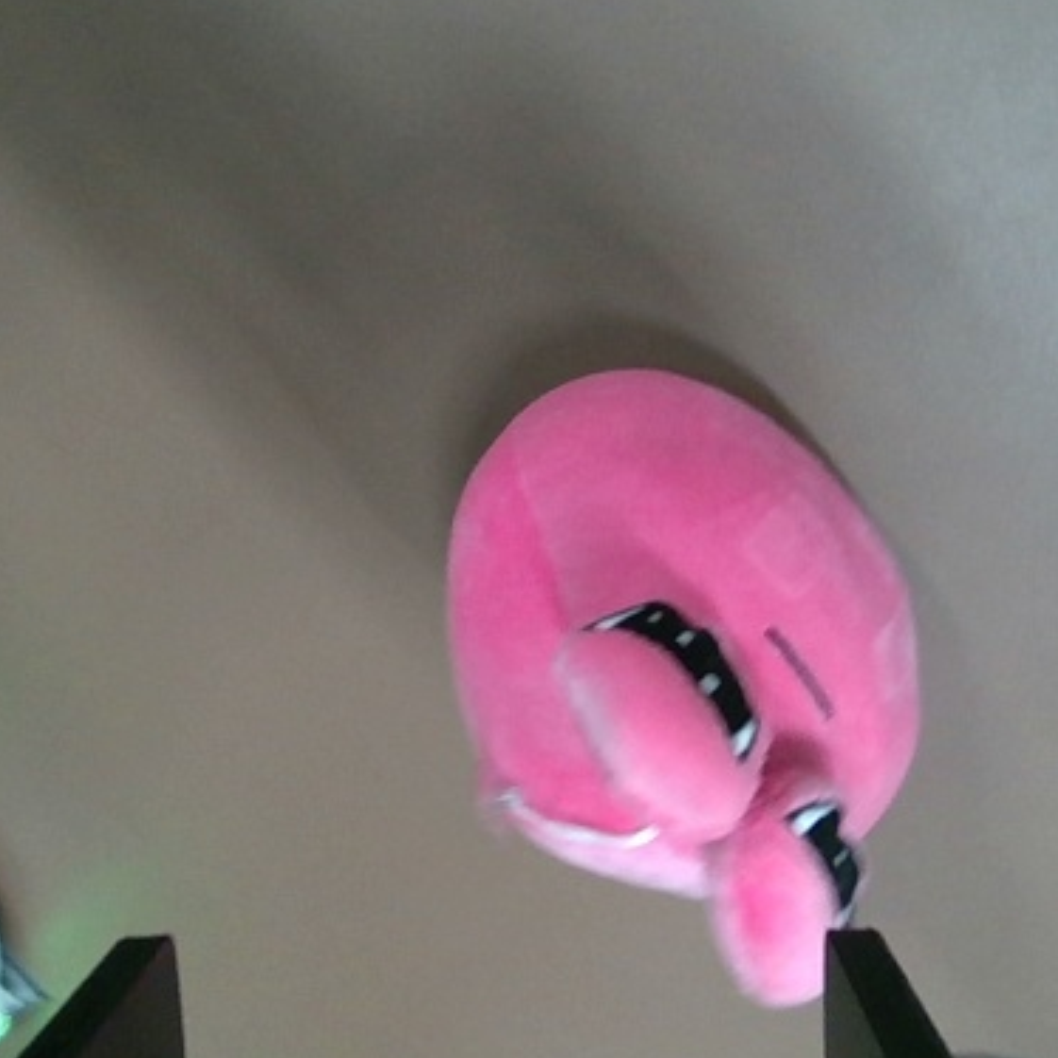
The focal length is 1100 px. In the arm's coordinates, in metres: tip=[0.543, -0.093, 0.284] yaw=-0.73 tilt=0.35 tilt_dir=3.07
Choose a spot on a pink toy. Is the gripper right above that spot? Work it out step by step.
Pink toy: pixel (686, 626)
Going straight down, the gripper lands at: (638, 683)
Error right in the image: about 0.005 m
Error up in the image: about 0.002 m
Image right, in the arm's axes = (cos(yaw), sin(yaw)) = (cos(-0.73), sin(-0.73)) = (0.745, -0.667)
Image up, in the arm's axes = (-sin(yaw), cos(yaw)) = (0.667, 0.745)
Move = error right * image right + error up * image up = 0.005 * (0.745, -0.667) + 0.002 * (0.667, 0.745) = (0.005, -0.002) m
Goal = tip + move = (0.543, -0.093) + (0.005, -0.002) = (0.548, -0.095) m
Distance to move = sqrt(0.005^2 + (-0.002)^2) = 0.005 m
Lined up (within 0.02 m)? 0.005 < 0.02, so yes
